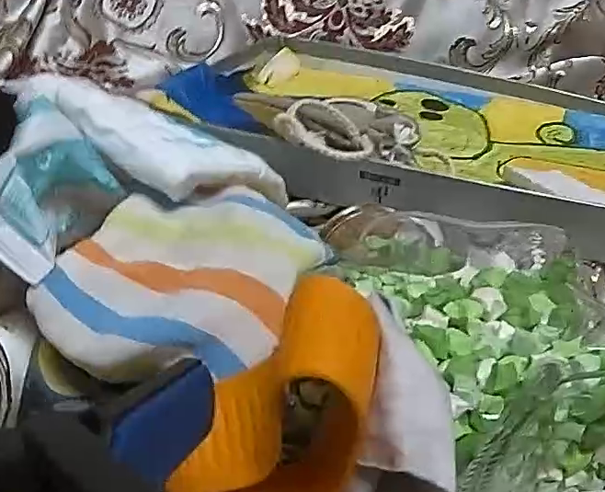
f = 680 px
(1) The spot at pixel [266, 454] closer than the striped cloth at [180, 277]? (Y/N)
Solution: Y.
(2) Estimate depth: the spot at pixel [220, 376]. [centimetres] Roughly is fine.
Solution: About 22 cm.
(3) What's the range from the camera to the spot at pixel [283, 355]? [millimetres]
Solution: About 174 mm.
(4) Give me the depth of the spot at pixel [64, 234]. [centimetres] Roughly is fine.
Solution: About 26 cm.
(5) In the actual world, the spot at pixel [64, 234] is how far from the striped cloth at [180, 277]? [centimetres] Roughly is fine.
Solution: About 5 cm.
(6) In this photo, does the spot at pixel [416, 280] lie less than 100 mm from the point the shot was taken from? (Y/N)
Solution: N.
